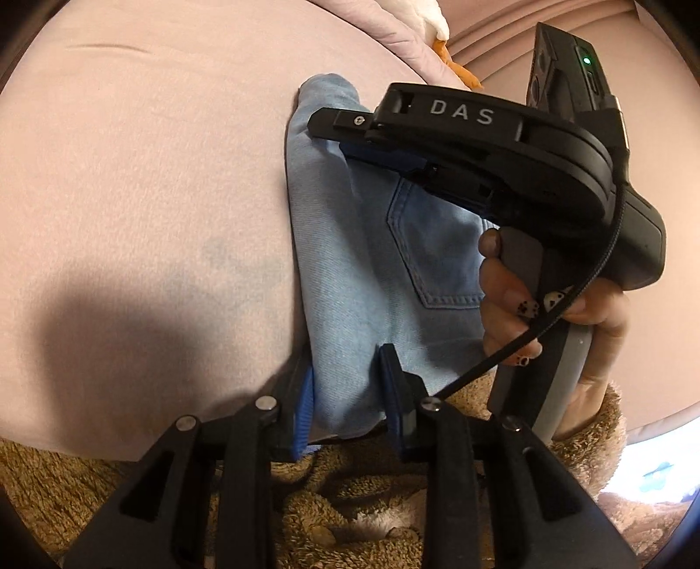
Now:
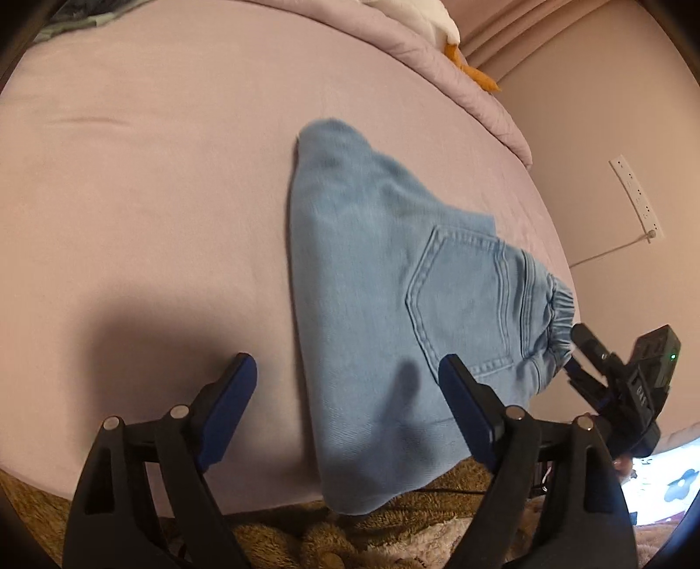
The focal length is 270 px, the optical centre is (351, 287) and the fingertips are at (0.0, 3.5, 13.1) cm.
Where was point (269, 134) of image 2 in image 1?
[277, 77]
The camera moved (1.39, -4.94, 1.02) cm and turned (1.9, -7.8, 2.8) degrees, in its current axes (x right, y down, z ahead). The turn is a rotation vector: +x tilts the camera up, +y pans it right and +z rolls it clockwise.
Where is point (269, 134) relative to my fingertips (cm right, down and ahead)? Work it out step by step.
Same point in image 1: (277, 77)
Lens distortion: too large to triangulate
Depth ≈ 16.3 cm
Right of the camera ≈ -5.8 cm
Down from the camera ≈ -10.9 cm
From the fingertips = (right, down, depth) - fingertips = (-5.8, -10.9, 16.3) - (0.0, 3.5, 13.1) = (-5.8, -14.4, 3.2) cm
Between the fingers? no
